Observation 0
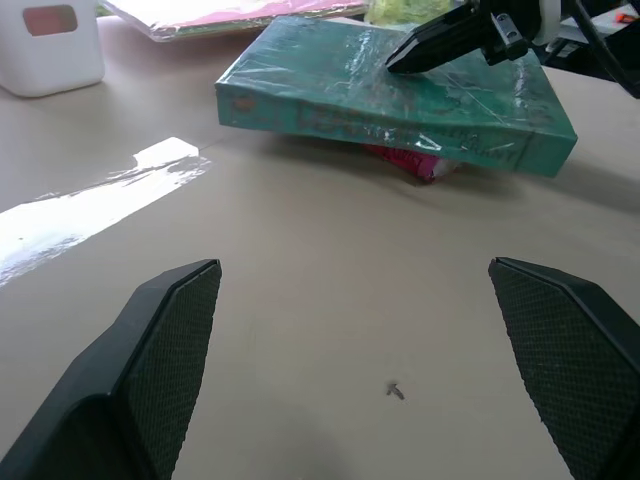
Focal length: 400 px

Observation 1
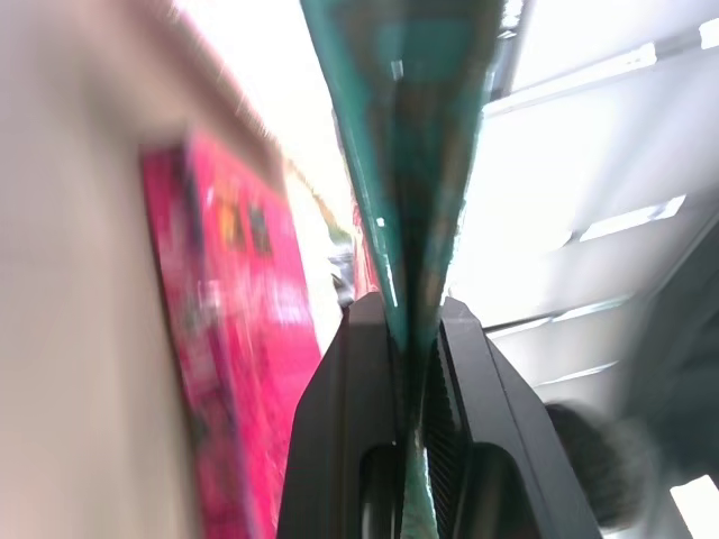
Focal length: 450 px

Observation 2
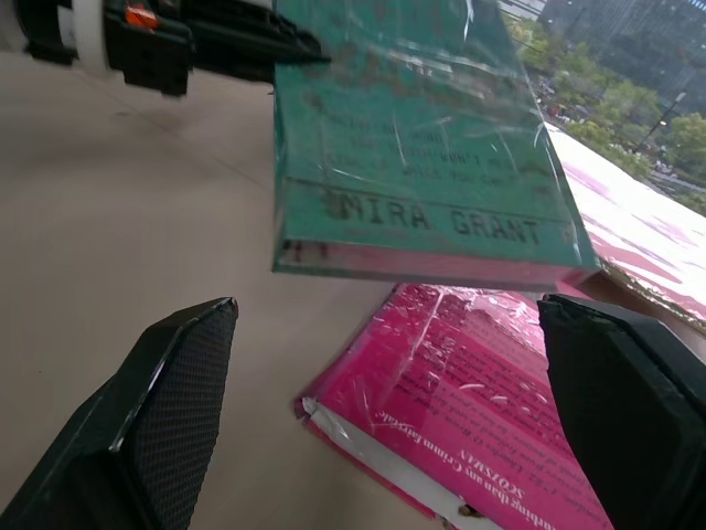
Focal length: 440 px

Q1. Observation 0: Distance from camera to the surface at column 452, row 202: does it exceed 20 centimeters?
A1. yes

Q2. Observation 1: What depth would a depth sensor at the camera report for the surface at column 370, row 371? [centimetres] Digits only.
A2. 6.5

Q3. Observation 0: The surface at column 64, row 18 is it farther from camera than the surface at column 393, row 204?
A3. yes

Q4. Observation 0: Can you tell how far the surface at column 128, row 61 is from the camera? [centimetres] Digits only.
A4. 41.7

